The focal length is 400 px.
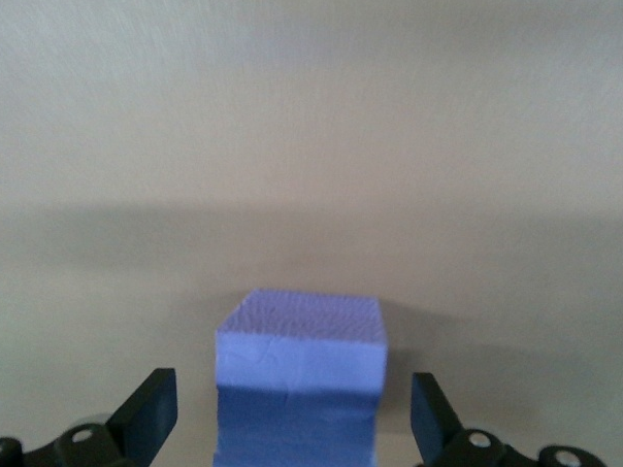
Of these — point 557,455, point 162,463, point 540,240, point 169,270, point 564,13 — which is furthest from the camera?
point 162,463

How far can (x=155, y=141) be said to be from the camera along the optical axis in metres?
0.177

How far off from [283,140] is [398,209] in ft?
0.190

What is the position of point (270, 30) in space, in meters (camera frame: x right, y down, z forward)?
(-0.016, -0.081, 0.160)

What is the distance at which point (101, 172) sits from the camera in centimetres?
18.4

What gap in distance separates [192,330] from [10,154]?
117 millimetres

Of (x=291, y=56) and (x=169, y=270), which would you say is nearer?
(x=291, y=56)

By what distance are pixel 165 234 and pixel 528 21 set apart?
17.5 centimetres

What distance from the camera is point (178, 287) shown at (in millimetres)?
195

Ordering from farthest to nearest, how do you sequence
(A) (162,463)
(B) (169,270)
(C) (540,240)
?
(A) (162,463), (B) (169,270), (C) (540,240)

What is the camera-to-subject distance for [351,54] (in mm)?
159

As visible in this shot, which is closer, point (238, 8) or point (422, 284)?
point (238, 8)

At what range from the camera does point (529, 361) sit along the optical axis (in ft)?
0.607

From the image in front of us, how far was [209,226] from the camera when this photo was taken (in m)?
0.185

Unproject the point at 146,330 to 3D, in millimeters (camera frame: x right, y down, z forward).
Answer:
(-83, 49, 203)

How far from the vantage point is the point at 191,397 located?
211 mm

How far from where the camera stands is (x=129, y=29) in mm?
166

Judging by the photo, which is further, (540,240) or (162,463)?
(162,463)

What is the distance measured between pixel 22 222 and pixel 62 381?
89mm

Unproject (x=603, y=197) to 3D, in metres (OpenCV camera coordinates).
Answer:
(0.122, -0.015, 0.163)

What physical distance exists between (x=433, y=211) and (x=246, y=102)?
9.2 cm

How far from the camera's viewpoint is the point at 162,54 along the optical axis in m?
0.167

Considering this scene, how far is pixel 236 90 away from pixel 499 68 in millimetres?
106
